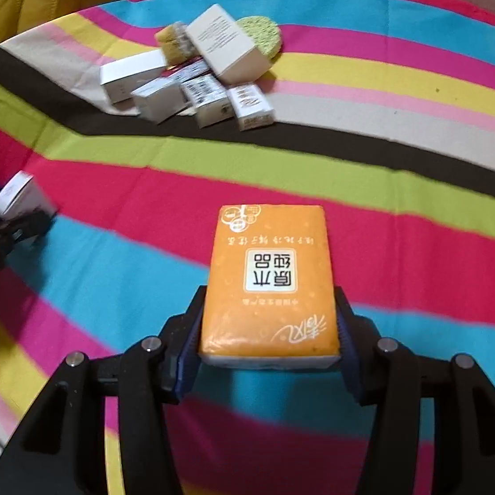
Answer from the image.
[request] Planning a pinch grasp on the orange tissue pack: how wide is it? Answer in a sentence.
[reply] The physical width of the orange tissue pack comes out to 2.0 inches.
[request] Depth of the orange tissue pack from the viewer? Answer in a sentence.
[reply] The distance from the camera to the orange tissue pack is 4.0 inches.
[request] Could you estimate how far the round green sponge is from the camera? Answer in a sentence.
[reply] The distance from the camera to the round green sponge is 11.0 inches.
